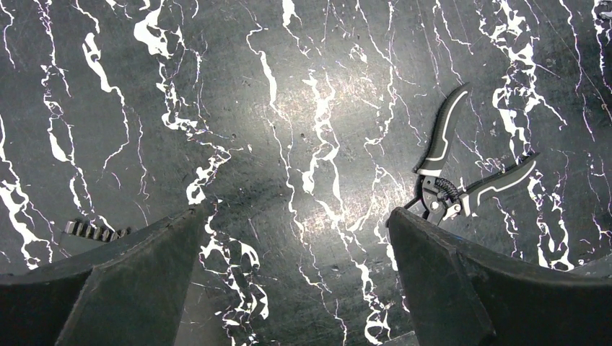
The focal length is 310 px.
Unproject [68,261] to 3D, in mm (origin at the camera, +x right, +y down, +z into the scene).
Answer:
(-61, 23, 81)

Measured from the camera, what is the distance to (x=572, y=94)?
0.330 metres

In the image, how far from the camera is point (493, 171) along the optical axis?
324 millimetres

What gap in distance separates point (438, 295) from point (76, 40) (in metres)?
0.334

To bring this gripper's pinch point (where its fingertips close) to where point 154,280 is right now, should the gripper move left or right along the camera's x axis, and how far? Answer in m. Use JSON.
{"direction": "left", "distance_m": 0.045}

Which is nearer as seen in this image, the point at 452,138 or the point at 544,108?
the point at 452,138

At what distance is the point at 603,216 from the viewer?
0.343m

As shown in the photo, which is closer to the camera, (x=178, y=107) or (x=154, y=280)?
(x=154, y=280)

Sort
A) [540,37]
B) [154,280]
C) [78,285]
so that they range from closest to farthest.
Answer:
[78,285]
[154,280]
[540,37]

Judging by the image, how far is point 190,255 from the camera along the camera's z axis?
13.4 cm

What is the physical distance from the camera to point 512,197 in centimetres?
32.8

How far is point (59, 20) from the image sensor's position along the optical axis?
26.7 cm

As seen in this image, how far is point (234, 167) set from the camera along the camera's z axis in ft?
0.959

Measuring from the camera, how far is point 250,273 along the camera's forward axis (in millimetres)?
300

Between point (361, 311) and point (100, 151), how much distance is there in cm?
29.2

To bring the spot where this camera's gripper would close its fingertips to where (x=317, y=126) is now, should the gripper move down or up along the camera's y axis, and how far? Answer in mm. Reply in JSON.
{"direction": "up", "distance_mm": 65}

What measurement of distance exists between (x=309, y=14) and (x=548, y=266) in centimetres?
36.8

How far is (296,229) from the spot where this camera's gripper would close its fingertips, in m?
0.157

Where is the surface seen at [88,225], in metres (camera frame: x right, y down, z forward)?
(-0.192, 0.045, 0.279)

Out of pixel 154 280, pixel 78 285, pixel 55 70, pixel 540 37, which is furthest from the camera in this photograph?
pixel 540 37

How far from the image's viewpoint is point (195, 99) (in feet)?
0.933

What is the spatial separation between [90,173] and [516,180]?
412 millimetres

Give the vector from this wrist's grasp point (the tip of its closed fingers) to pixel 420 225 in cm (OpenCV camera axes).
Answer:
(4.7, 0.1, -3.4)

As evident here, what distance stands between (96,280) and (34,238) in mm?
280

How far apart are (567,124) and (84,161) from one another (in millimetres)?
486

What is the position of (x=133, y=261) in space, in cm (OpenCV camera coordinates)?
(-4.7, 2.4, 8.8)

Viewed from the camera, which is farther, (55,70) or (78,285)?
(55,70)
